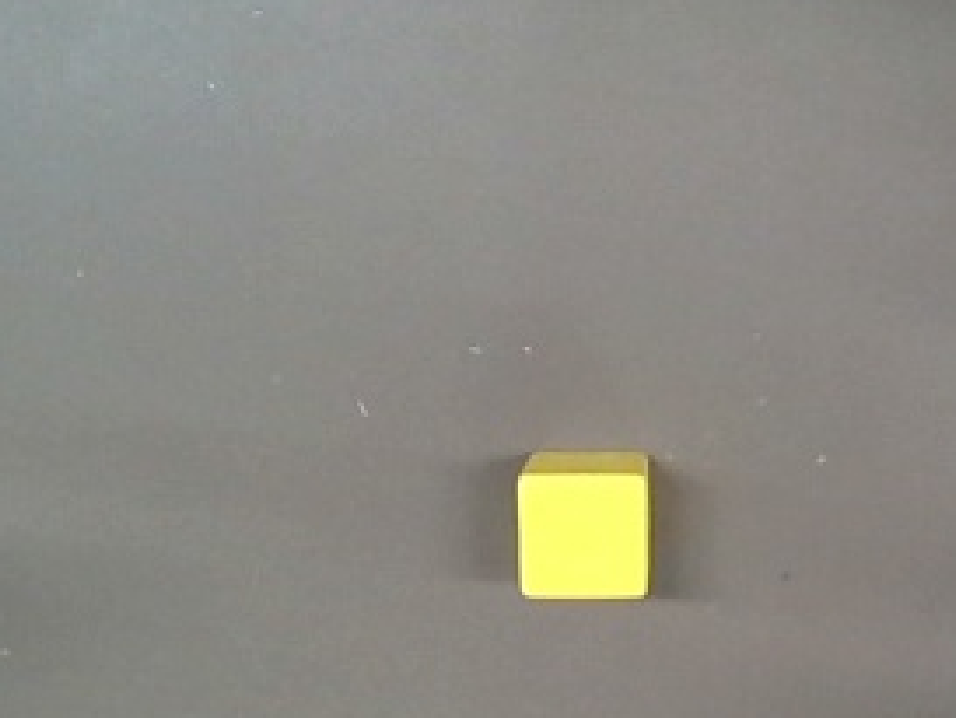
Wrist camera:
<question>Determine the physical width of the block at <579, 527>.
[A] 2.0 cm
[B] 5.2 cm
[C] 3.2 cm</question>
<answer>B</answer>
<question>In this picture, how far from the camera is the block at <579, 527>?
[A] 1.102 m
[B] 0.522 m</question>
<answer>B</answer>
